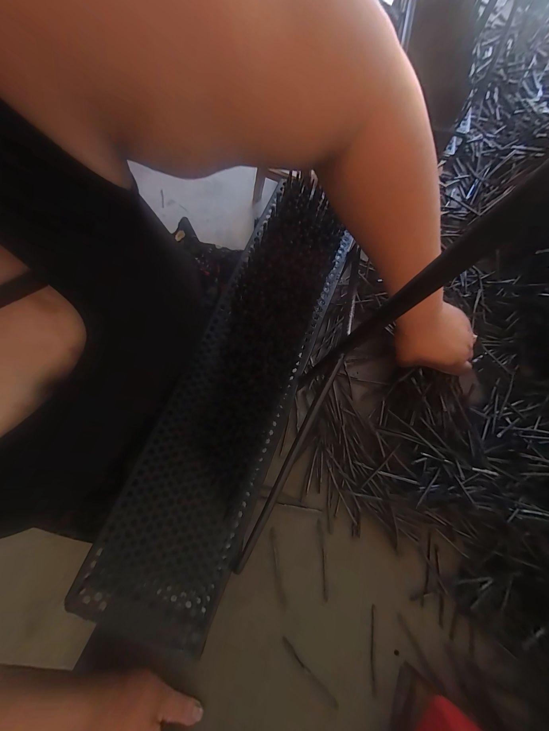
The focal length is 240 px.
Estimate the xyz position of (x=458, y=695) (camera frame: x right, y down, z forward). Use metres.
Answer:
(0.235, 0.422, 0.311)

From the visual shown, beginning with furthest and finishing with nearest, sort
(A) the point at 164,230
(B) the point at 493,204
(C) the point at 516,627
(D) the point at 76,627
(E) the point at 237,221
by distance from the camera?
(E) the point at 237,221
(D) the point at 76,627
(B) the point at 493,204
(C) the point at 516,627
(A) the point at 164,230

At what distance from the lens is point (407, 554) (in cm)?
34.2

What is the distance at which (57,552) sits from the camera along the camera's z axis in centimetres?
93.1

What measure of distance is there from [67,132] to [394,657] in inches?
26.31

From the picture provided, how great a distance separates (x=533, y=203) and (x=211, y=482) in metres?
0.665

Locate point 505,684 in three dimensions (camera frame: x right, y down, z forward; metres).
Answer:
(0.298, 0.412, 0.314)

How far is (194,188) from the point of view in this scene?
40.60 inches

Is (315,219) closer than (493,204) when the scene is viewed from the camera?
Yes

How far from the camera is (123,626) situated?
249 mm

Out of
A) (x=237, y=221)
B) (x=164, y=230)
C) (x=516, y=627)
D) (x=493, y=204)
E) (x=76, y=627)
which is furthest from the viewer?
(x=237, y=221)

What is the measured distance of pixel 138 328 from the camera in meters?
0.304

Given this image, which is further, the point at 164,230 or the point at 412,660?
the point at 412,660

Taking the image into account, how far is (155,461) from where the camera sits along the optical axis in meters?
0.286

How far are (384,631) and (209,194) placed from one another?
1362 millimetres

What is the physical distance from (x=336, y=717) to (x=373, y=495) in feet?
0.835

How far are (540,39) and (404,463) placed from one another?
3.499 feet

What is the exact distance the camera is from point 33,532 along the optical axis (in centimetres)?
96.7

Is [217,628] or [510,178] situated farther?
[510,178]

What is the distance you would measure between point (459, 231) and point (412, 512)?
516 millimetres

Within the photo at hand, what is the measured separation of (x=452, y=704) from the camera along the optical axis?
306 millimetres

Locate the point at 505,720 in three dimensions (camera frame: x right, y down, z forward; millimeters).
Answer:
(292, 450, 309)

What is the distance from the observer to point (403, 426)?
1.210 feet
